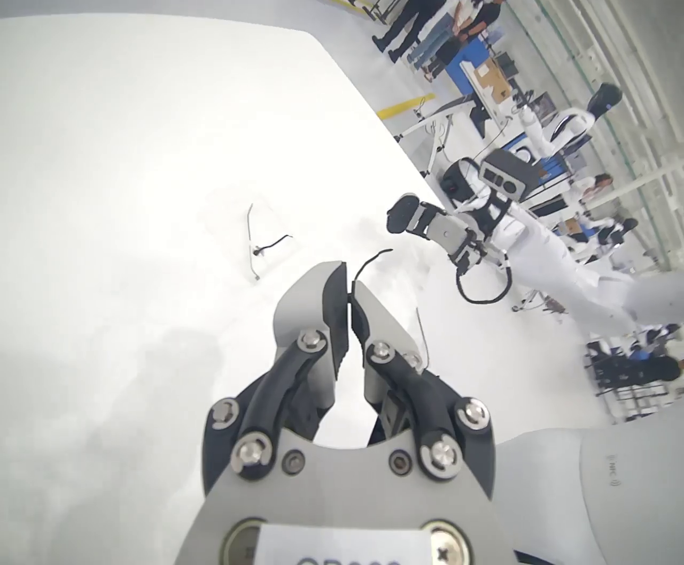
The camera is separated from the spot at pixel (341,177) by 18 in.
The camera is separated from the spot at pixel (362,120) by 23 in.
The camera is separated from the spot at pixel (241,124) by 14 in.
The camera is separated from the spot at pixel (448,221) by 14 in.
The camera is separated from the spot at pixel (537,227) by 16 in.
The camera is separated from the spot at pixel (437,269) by 77 in.
